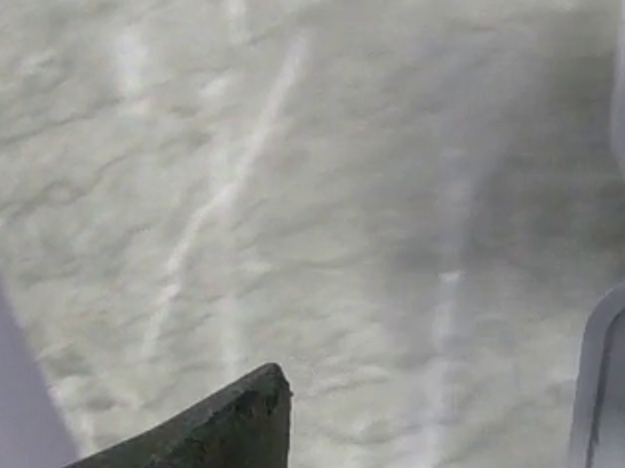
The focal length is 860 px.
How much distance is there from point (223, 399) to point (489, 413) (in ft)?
0.234

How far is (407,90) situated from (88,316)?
10.9 cm

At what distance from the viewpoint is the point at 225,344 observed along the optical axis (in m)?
0.209

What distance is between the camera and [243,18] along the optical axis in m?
0.176

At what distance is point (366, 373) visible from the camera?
0.628 ft

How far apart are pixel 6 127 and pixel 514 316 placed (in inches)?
4.99

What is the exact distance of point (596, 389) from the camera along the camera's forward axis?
0.144 meters

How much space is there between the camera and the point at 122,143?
0.667 feet

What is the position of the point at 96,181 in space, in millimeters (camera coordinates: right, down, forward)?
(-47, -11, 211)

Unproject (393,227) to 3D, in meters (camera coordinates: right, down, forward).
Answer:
(0.017, -0.001, 0.174)

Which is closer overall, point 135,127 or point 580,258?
point 580,258

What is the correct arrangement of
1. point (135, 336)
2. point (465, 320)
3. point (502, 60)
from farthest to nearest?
point (135, 336), point (465, 320), point (502, 60)

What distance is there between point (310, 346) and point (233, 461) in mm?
77

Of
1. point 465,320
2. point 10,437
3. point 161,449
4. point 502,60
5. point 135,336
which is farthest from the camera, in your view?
point 10,437

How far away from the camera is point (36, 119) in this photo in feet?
0.702

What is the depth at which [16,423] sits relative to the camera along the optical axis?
0.261 meters

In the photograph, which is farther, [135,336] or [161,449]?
[135,336]

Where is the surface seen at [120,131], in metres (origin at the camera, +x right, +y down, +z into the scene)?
(-0.040, -0.022, 0.203)

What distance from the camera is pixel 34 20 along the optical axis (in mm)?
204

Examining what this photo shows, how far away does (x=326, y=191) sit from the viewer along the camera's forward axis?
18.0 centimetres

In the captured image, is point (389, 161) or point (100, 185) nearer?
point (389, 161)

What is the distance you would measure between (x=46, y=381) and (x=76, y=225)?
5.5cm

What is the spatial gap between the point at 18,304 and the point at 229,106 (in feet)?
0.300
